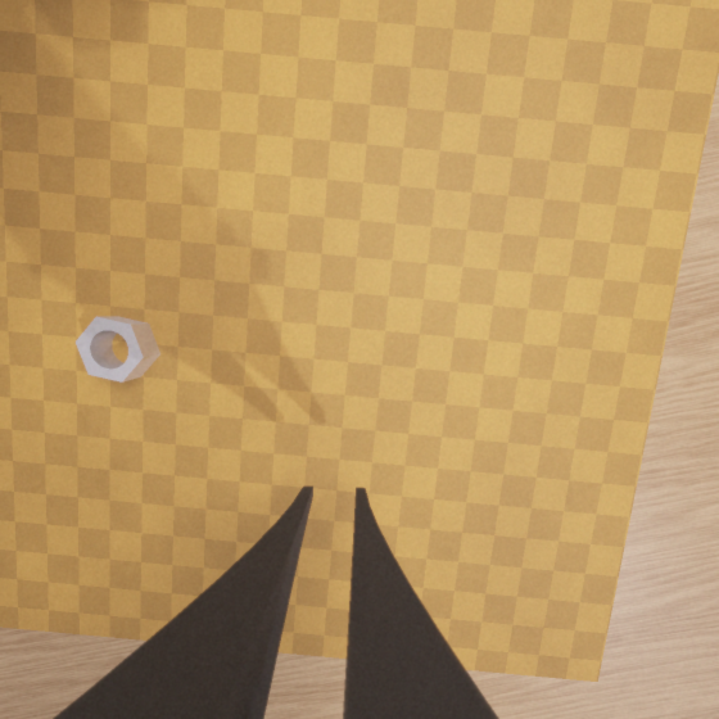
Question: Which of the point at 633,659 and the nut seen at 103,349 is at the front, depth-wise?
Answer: nut seen at 103,349

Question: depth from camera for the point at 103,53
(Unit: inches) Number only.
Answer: 6.0

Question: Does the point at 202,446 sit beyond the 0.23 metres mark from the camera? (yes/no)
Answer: No

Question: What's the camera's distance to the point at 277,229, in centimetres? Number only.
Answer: 16.0

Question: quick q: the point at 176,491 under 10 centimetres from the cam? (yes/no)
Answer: No

